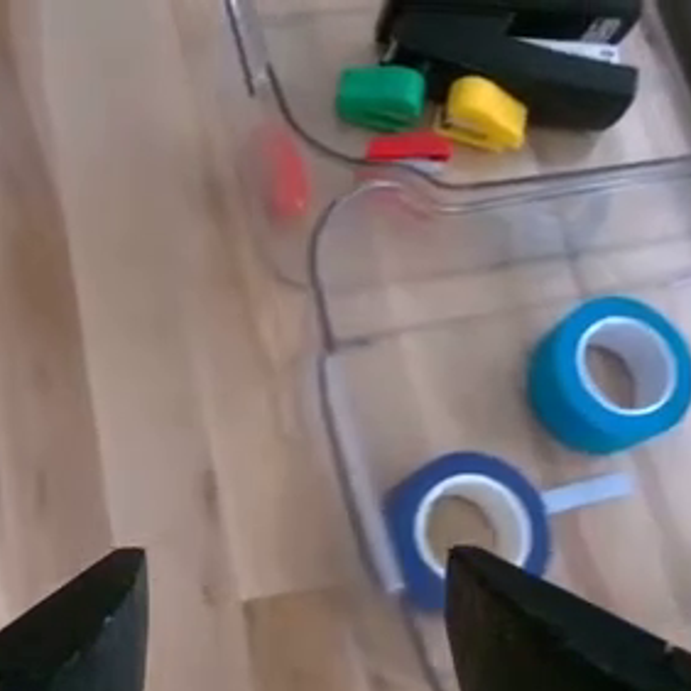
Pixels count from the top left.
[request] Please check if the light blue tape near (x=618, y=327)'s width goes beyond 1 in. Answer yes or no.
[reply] Yes.
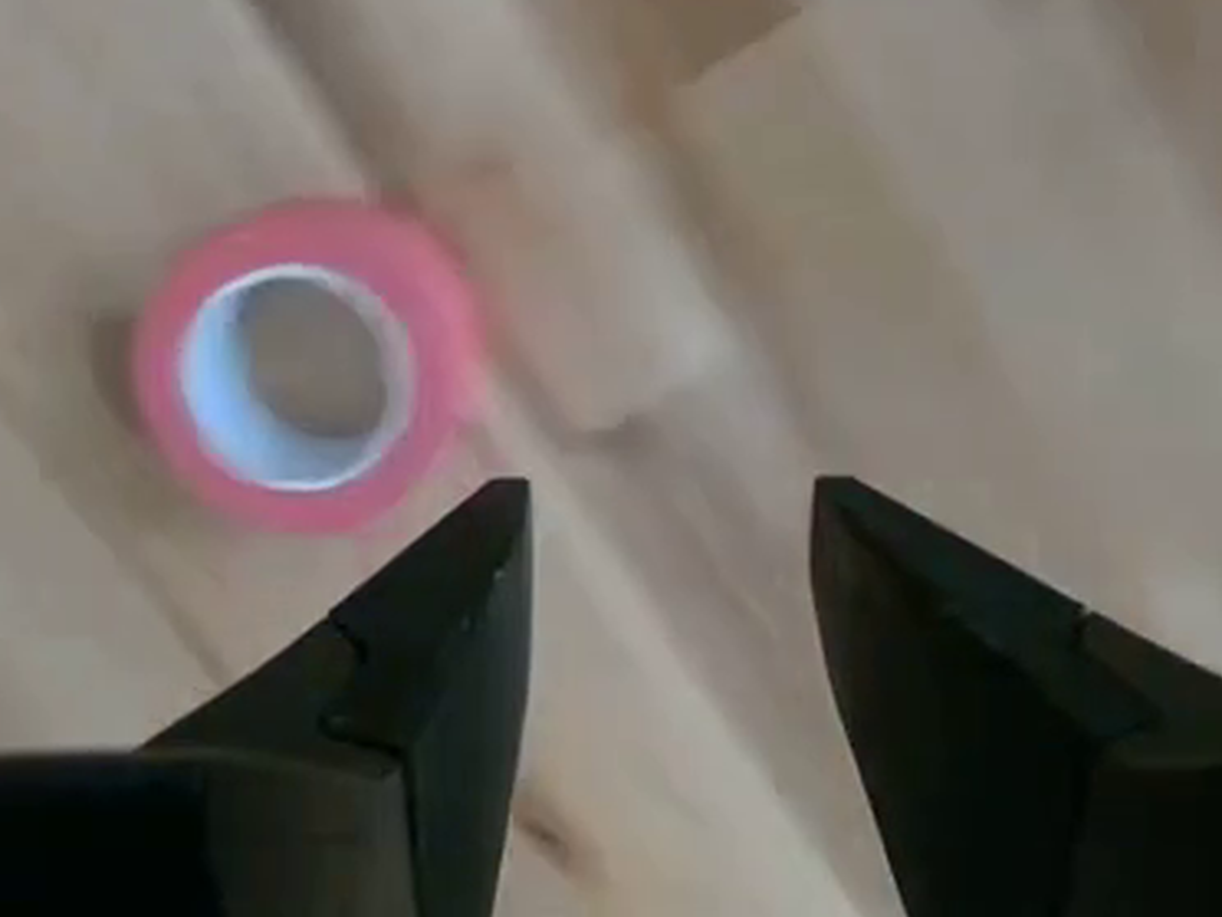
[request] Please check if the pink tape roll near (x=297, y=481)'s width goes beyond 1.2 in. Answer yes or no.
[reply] Yes.
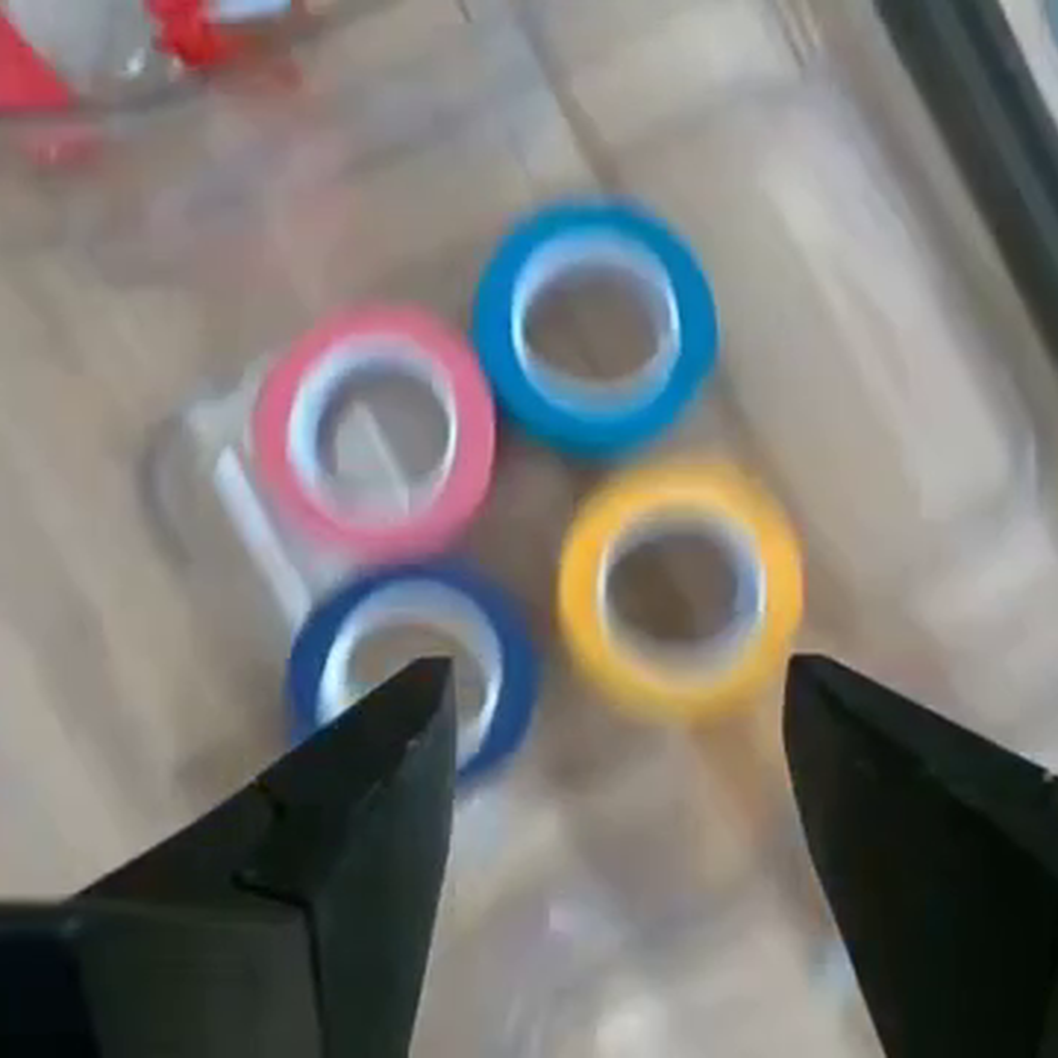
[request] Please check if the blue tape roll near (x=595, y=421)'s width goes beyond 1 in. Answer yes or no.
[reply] Yes.
